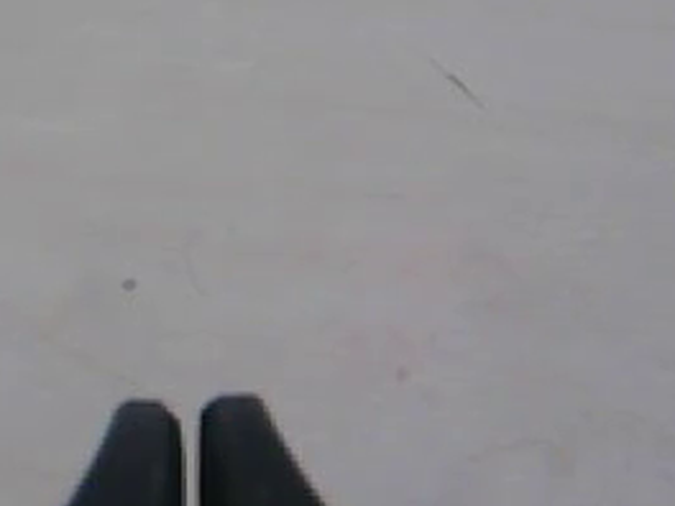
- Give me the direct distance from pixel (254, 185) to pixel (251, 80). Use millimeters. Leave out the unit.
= 67
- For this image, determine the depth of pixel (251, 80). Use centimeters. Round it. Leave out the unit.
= 49
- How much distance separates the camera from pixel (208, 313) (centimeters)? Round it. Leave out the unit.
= 39
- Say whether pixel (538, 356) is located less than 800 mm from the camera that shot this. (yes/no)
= yes
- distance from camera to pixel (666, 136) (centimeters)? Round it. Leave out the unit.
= 46
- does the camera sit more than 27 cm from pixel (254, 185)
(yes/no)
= yes
